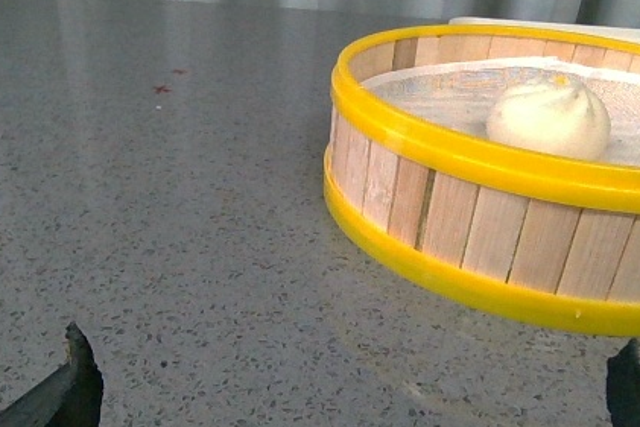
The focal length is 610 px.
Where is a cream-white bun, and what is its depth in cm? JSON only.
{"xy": [554, 116], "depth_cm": 27.8}
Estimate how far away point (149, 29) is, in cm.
64.3
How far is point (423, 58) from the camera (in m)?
0.38
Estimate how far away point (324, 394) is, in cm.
19.9
